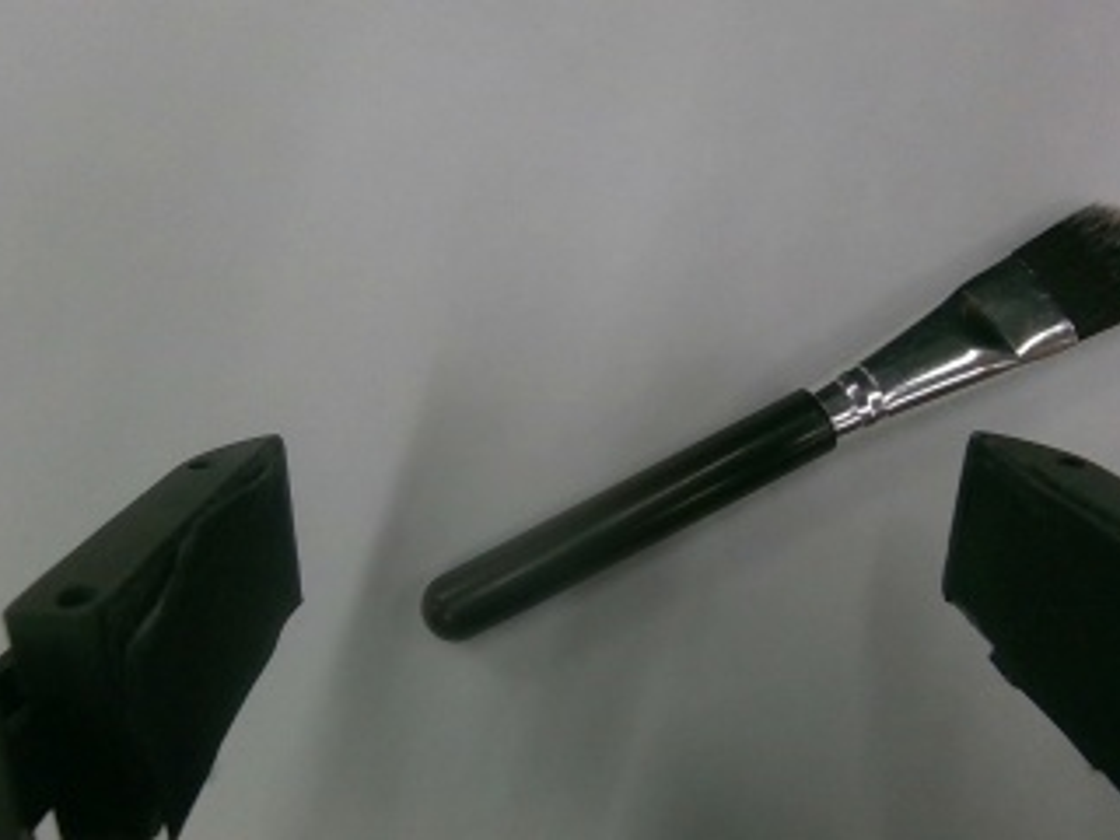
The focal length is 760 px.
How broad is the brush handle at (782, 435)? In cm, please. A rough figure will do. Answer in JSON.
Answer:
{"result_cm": 1}
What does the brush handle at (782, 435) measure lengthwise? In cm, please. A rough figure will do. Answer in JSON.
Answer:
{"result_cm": 7}
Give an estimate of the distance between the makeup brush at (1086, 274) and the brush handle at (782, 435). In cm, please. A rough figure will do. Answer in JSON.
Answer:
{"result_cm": 6}
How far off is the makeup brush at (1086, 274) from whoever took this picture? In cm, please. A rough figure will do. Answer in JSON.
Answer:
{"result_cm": 13}
